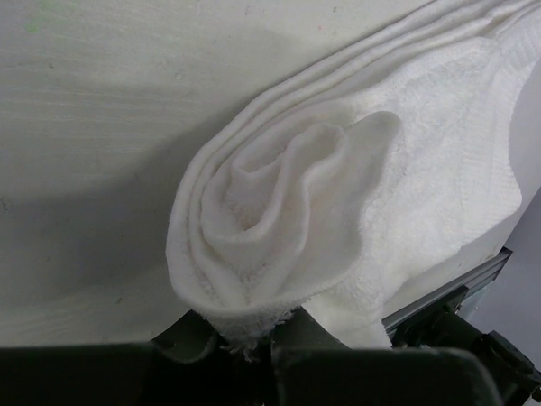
<question>Which has the larger depth value, point column 500, row 278 or point column 403, row 203?</question>
<answer>Point column 500, row 278 is more distant.</answer>
<question>Quick sanity check: point column 115, row 34 more than 0.2 meters out from the camera? Return a boolean.</question>
<answer>false</answer>
<question>How far does point column 169, row 82 lie from the point of view of this shot?</question>
<answer>0.120 meters or so.</answer>
<question>What's the distance from my viewpoint to point column 290, row 282?</question>
<answer>It's about 0.109 meters away.</answer>
